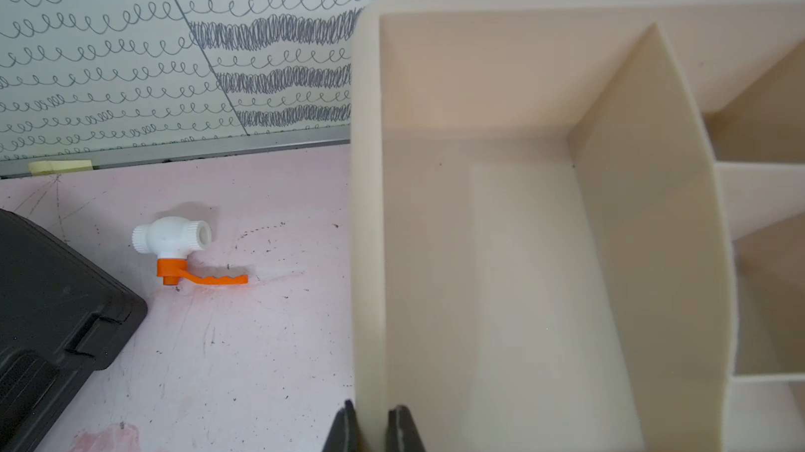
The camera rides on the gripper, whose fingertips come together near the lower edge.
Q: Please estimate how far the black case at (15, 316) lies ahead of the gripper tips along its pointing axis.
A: 17.1 cm
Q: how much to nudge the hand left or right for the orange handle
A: Left by 20.8 cm
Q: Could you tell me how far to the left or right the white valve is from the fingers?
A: Left by 20.3 cm
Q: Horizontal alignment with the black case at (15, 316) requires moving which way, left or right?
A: Left
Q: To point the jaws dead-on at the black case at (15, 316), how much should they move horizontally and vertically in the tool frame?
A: Left by 31.3 cm, then down by 10.1 cm
